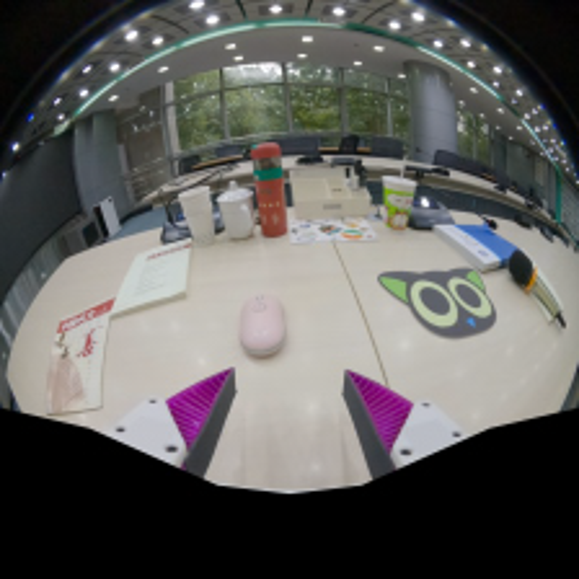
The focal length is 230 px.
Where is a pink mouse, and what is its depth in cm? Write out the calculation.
Pixel: (262, 329)
Edge pixels: (241, 325), (283, 325)
Apparent size = 283 - 241 = 42 px
True size ≈ 5.2 cm
Depth = focal length * true size / apparent size = 230 * 5.2 / 42 = 28.5 cm
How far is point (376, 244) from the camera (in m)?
0.48
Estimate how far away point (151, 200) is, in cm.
147.3
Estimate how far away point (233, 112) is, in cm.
361.1
